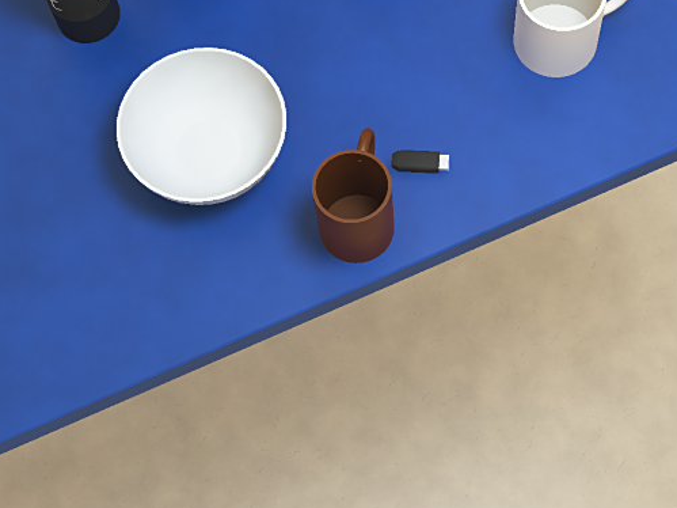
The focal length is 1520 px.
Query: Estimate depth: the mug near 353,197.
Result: 1.34 m.
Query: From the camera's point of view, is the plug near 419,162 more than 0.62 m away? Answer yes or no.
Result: Yes.
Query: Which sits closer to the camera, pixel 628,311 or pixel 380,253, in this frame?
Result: Pixel 380,253.
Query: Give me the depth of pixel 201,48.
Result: 1.34 m.
